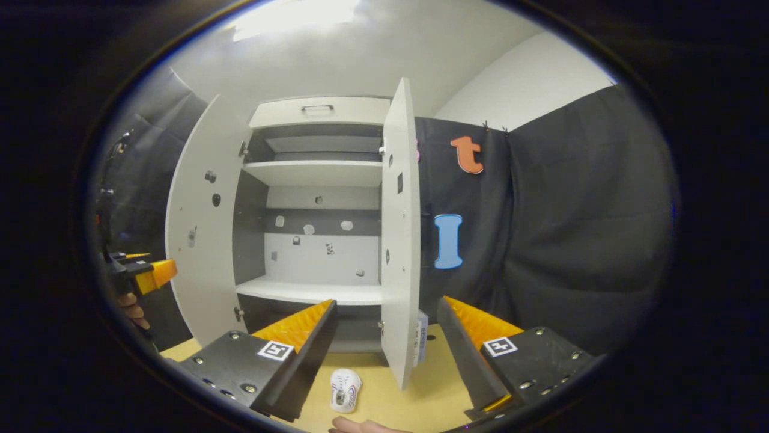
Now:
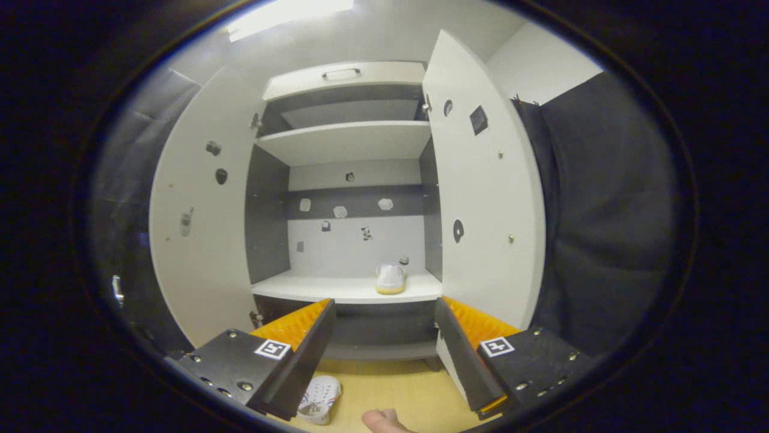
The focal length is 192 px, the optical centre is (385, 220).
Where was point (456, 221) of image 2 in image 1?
[387, 249]
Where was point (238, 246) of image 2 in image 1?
[228, 256]
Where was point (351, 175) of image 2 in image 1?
[320, 199]
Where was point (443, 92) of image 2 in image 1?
[389, 147]
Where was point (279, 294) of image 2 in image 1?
[257, 294]
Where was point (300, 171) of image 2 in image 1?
[277, 191]
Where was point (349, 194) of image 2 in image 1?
[317, 215]
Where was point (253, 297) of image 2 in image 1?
[237, 296]
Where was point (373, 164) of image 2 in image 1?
[339, 190]
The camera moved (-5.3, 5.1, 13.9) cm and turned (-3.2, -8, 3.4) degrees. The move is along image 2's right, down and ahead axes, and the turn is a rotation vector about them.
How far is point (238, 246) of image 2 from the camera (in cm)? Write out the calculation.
In image 1: (228, 256)
Lens distortion: too large to triangulate
Estimated depth ≈ 36.0 cm
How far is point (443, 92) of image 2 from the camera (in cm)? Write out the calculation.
In image 1: (389, 147)
Lens distortion: too large to triangulate
Estimated depth ≈ 29.6 cm
